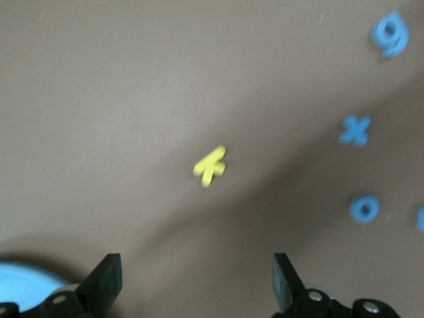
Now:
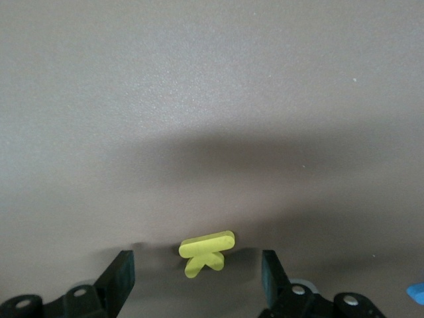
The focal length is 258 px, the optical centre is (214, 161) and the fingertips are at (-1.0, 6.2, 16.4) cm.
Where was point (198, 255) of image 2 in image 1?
[206, 170]
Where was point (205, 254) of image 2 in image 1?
[210, 167]
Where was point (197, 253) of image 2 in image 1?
[205, 168]
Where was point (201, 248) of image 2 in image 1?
[206, 164]
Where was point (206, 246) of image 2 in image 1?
[209, 161]
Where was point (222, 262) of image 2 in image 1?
[222, 167]
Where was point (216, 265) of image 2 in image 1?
[219, 172]
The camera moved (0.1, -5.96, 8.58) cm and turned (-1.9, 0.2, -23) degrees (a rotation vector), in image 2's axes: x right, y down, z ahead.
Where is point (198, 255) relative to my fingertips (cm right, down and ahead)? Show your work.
In image 1: (206, 170)
Lens distortion: small
Without the rotation = (206, 170) rotated by (1.9, -0.2, 23) degrees = (204, 158)
Disparity in y = 158 - 255 = -97 px
Pixels from centre = 158 - 161 = -3 px
Depth = (focal length · move down - pixels from centre · move ahead) / disparity = (258 · (-5.96) - (-3) · 8.58) / (-97) = (-1537.68 - (-25.74)) / (-97) = -1511.94 / (-97) = 15.6 cm
Right of the camera = (x - centre x) · depth / focal length = (198 - 214) · 15.6 / 258 = -1.0 cm
Down from the camera = (y - centre y) · depth / focal length = (255 - 161) · 15.6 / 258 = 5.7 cm
Offset = (right, down, depth) - fingertips = (-1.0, 5.7, 15.6) - (-1.0, 6.2, 16.4) = (0.0, -0.5, -0.8) cm
Would the fingertips close on that exact spot? yes
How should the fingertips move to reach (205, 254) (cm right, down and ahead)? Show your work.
In image 1: (210, 167)
Lens distortion: small
Without the rotation = (210, 167) rotated by (1.9, -0.2, 23) degrees = (209, 156)
Disparity in y = 156 - 254 = -98 px
Pixels from centre = 156 - 161 = -5 px
Depth = (focal length · move down - pixels from centre · move ahead) / disparity = (258 · (-5.96) - (-5) · 8.58) / (-98) = (-1537.68 - (-42.9)) / (-98) = -1494.78 / (-98) = 15.3 cm
Right of the camera = (x - centre x) · depth / focal length = (205 - 214) · 15.3 / 258 = -0.5 cm
Down from the camera = (y - centre y) · depth / focal length = (254 - 161) · 15.3 / 258 = 5.5 cm
Offset = (right, down, depth) - fingertips = (-0.5, 5.5, 15.3) - (-1.0, 6.2, 16.4) = (0.5, -0.7, -1.1) cm
Would the fingertips close on that exact spot? yes
